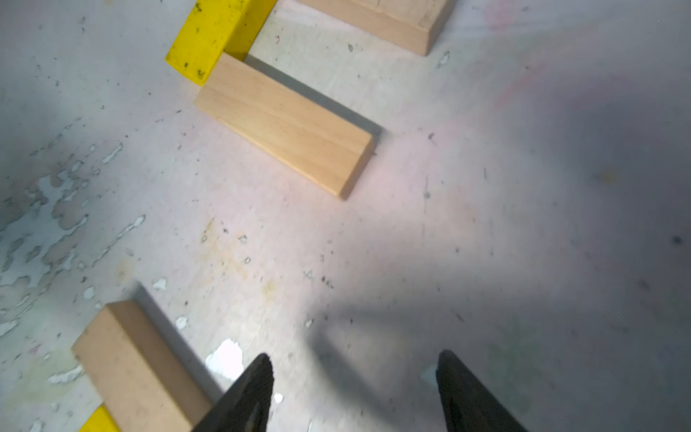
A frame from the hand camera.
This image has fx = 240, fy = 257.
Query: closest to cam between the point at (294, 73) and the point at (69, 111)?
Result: point at (294, 73)
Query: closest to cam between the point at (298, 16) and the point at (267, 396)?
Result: point at (267, 396)
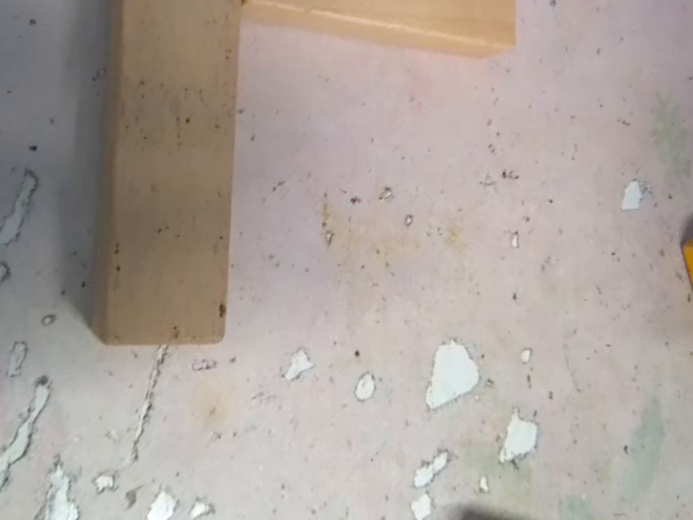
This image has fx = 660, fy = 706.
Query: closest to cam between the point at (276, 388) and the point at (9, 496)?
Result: point at (9, 496)
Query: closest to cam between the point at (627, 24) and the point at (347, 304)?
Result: point at (347, 304)
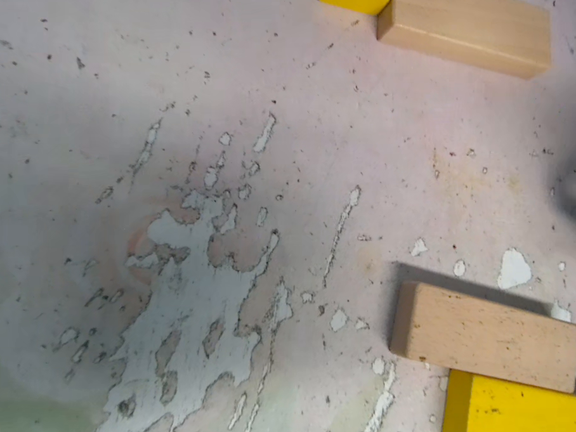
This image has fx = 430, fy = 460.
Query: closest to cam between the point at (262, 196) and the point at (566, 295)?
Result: point at (262, 196)
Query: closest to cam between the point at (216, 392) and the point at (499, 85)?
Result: point at (216, 392)
